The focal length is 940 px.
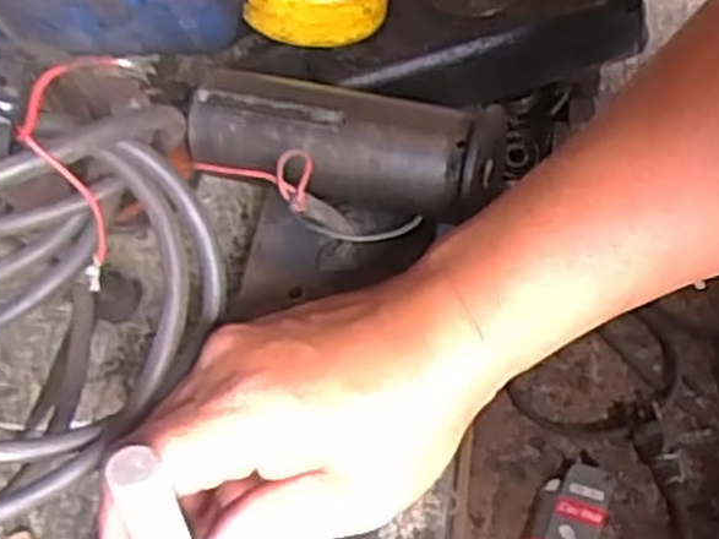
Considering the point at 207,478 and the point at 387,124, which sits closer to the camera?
the point at 207,478

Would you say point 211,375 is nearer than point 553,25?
Yes

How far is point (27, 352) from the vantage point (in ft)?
1.555

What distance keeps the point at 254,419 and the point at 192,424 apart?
0.018m

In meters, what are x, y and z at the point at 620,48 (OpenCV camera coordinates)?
(0.137, -0.117, 0.485)

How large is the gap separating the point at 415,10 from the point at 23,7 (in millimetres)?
211

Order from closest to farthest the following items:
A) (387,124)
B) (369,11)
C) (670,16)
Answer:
(387,124) → (369,11) → (670,16)

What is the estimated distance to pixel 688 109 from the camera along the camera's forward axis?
0.987 feet

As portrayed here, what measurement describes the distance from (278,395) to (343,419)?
22 mm

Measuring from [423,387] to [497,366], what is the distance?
0.094ft

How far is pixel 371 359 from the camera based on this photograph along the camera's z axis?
30.3 cm

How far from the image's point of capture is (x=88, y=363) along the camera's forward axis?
1.522ft

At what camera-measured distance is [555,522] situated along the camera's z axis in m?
0.668

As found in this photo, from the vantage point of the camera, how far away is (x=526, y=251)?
31.3 cm

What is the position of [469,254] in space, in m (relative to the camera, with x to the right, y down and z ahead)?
(0.038, -0.005, 0.322)

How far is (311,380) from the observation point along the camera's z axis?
296 millimetres

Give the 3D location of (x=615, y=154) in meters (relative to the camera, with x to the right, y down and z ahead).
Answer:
(0.086, -0.039, 0.310)

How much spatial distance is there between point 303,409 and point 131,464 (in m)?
0.052

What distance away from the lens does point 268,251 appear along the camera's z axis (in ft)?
1.379

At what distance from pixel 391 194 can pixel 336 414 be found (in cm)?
12.2

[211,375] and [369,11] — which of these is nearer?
[211,375]

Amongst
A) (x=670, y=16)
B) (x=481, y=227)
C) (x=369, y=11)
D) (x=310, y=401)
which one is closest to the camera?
(x=310, y=401)

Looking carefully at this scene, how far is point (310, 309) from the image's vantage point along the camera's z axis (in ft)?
1.088
